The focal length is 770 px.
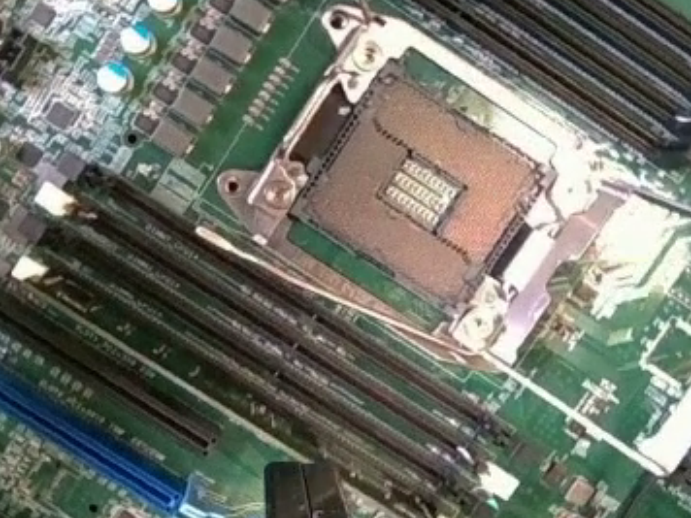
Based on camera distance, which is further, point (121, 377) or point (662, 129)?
point (662, 129)

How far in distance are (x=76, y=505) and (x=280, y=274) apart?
10.0cm

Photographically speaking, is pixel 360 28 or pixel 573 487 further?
pixel 573 487

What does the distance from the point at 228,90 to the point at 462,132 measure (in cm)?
6.9

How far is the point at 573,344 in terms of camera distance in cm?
23.8

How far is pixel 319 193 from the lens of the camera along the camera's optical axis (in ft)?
0.73

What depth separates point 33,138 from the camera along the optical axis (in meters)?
0.21

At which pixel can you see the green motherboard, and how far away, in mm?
(109, 282), 218 mm

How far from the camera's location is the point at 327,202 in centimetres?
22.4

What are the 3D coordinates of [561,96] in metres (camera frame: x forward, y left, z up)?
(0.228, -0.061, 0.047)

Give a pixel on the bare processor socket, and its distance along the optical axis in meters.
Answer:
(420,185), 0.229 meters

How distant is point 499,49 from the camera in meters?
0.22

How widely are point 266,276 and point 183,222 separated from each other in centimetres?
2.9

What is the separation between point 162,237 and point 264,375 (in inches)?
2.00

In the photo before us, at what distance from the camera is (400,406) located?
229 millimetres

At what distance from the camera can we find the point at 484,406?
9.26 inches

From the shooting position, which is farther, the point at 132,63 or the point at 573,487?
the point at 573,487

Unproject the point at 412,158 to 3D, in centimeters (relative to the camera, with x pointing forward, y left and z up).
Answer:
(22.6, -1.9, 2.9)

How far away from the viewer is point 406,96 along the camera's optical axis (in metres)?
0.22
